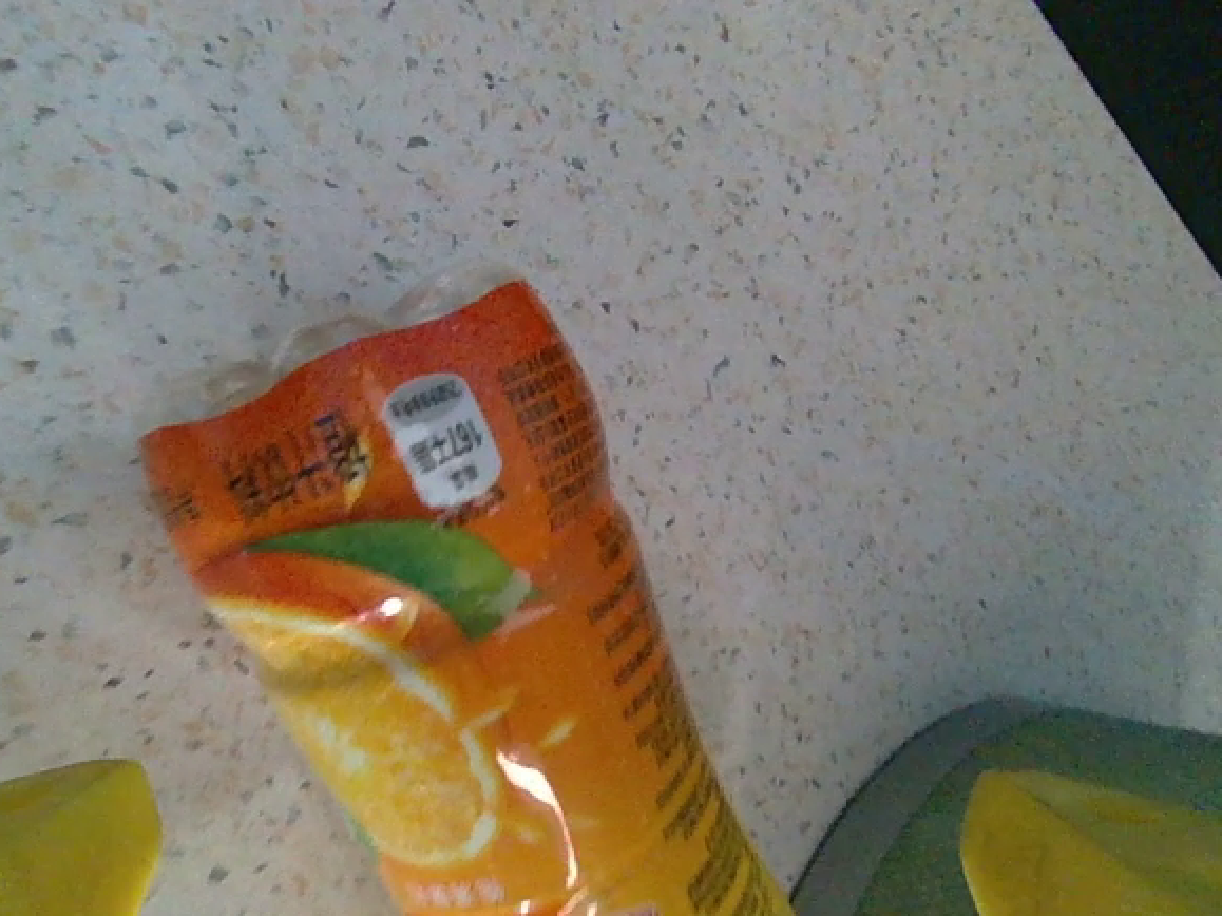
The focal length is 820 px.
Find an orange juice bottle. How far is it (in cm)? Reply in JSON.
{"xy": [484, 718], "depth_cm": 10.3}
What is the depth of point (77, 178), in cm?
13.2
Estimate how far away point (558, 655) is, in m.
0.10
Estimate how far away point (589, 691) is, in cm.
10.7
